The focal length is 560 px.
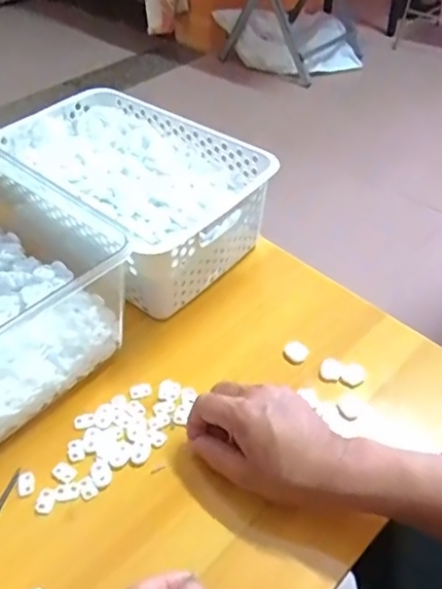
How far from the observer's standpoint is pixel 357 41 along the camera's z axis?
2160 millimetres

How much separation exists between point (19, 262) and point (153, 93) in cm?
177.1

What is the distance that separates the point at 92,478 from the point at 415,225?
4.447ft

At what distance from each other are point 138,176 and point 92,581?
1.303 ft

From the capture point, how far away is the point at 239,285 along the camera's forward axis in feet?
2.139

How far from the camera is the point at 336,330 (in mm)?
613

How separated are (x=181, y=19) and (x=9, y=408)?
2.076 metres

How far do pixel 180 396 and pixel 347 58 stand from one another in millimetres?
1947

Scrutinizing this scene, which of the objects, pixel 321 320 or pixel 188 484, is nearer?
pixel 188 484

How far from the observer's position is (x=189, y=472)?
1.561ft

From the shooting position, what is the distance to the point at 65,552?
1.421ft

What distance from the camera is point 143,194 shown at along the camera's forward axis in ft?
1.954

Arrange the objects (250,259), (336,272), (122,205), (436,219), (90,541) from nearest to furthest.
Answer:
(90,541) → (122,205) → (250,259) → (436,219) → (336,272)

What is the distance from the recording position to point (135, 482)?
0.470 metres

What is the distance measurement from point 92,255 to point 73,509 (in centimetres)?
25.6

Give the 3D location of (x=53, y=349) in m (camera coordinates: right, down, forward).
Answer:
(-0.149, 0.048, 0.502)

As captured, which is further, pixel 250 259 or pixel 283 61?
pixel 283 61

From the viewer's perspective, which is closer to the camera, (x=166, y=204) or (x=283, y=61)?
(x=166, y=204)

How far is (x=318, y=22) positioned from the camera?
213.3 cm

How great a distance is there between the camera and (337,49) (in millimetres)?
2103

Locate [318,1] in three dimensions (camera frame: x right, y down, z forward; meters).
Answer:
(0.417, -1.248, 2.319)

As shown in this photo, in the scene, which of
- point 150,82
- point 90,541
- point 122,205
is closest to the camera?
point 90,541

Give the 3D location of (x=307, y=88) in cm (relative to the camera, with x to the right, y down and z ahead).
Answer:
(32.3, -77.4, 205.7)
